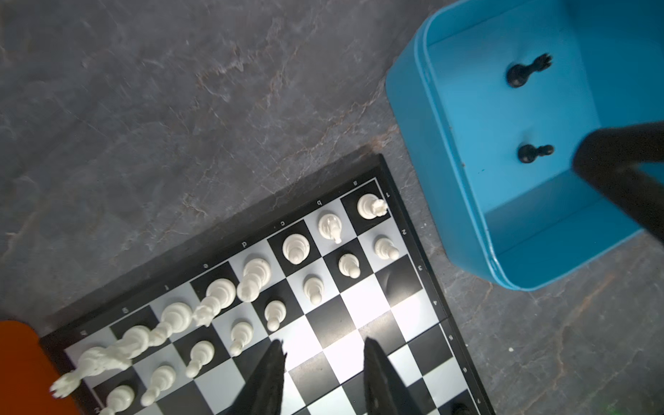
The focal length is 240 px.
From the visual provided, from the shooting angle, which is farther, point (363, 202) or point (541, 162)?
point (541, 162)

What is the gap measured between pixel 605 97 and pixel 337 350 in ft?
1.02

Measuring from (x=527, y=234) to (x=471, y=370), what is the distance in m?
0.13

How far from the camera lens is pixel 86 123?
0.17m

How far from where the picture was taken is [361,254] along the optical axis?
19.1 cm

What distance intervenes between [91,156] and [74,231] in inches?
2.13

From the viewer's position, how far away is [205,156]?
7.34 inches

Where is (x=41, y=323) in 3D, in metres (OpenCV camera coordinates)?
(-0.220, 0.082, 0.174)

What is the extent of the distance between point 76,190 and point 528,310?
15.67 inches

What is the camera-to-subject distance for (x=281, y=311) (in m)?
0.18

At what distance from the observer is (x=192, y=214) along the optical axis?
0.613ft

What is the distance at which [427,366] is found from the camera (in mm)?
205

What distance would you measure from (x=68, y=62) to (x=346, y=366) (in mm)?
298

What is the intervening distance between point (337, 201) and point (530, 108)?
194 millimetres

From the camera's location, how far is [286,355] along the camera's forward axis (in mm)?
186

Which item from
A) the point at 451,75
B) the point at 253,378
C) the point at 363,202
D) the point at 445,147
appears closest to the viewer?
the point at 253,378

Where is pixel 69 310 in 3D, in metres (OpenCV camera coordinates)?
(-0.200, 0.074, 0.177)

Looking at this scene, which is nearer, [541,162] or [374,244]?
[374,244]

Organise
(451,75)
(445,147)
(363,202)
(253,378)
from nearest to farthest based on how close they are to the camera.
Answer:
(253,378) → (445,147) → (363,202) → (451,75)

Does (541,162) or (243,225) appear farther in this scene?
(541,162)

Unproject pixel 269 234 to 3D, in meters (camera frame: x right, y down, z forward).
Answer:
(-0.047, 0.019, 0.179)

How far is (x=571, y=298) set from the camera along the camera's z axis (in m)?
0.24

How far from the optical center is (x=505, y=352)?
0.768 ft
